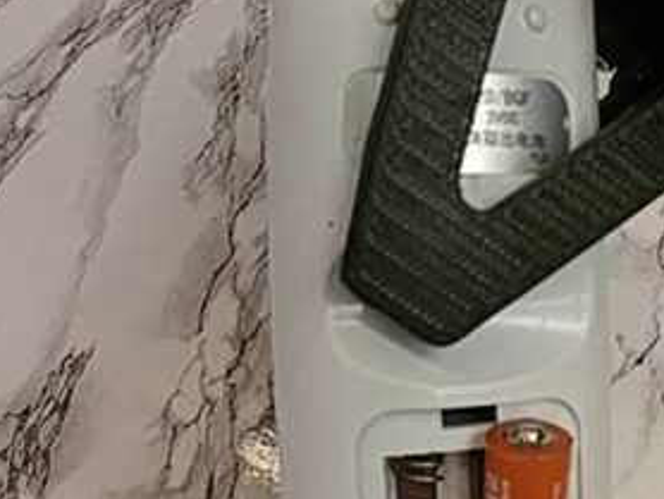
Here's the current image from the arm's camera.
Could you figure out which of the spot at [1, 56] and the remote at [321, 287] is farther away?

the spot at [1, 56]

Of the spot at [519, 478] and the spot at [53, 118], which one is farther from the camera?

the spot at [53, 118]

distance from camera to the spot at [505, 175]?

91 mm

Tell me the distance from the viewpoint to the spot at [605, 445].

99 mm

